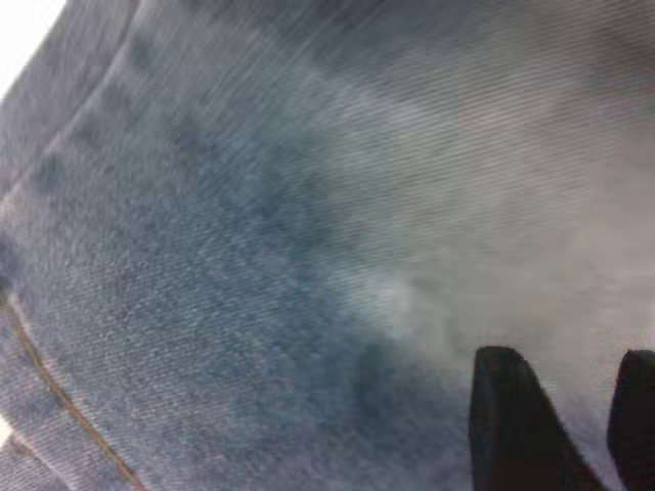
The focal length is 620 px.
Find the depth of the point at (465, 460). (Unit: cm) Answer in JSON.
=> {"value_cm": 15.5}
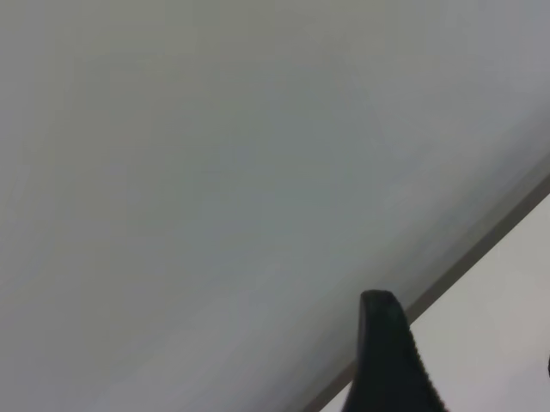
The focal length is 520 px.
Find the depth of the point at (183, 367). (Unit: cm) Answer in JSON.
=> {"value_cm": 57.5}
